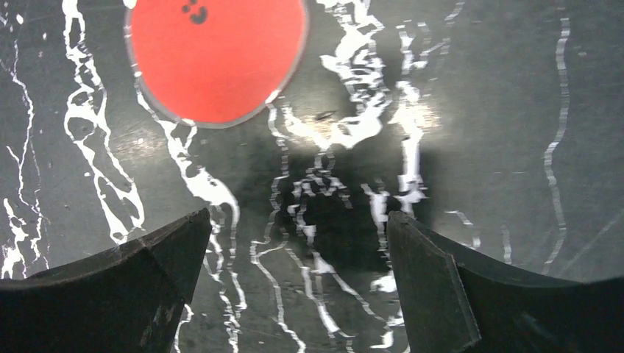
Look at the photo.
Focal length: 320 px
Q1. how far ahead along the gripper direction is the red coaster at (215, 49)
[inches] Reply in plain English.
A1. Approx. 2.4 in.

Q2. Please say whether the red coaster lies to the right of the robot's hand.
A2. No

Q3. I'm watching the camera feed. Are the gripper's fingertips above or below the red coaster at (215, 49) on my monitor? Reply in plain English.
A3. In the photo, the gripper's fingertips are below the red coaster at (215, 49).

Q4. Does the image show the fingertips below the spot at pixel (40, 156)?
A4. Yes.

